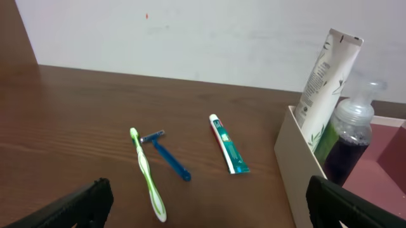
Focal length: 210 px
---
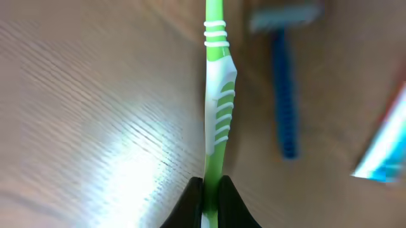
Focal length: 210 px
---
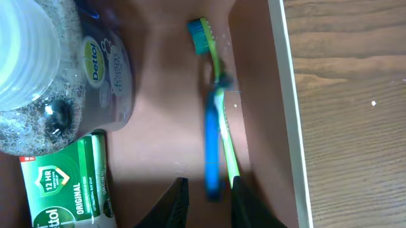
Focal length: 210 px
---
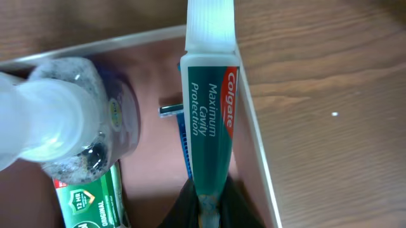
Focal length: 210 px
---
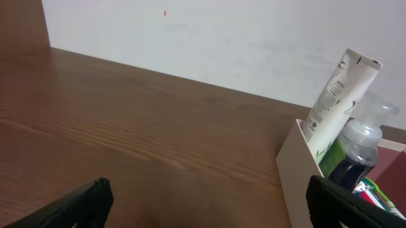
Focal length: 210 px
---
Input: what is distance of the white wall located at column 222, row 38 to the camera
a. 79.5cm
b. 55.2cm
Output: b
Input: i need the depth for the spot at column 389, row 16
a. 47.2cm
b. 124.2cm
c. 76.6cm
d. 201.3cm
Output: a
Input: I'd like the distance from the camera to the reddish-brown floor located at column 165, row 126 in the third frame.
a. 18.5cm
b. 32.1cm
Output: a
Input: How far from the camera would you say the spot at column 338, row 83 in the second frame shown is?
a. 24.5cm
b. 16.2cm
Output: b
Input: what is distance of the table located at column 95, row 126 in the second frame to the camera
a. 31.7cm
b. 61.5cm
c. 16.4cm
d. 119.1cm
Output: c
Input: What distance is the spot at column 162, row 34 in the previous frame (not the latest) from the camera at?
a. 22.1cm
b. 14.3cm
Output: b
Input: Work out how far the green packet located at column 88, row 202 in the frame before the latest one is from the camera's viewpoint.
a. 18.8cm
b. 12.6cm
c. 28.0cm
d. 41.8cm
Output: a
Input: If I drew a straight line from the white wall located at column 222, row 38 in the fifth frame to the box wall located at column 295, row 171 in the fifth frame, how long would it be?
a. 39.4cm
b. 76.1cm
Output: a
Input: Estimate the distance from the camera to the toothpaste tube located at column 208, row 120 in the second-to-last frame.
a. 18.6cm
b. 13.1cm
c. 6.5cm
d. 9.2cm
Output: c
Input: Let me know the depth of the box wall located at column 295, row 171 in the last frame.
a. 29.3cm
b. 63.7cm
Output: a
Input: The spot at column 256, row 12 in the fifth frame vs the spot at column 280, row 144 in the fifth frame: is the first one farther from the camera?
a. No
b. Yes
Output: b
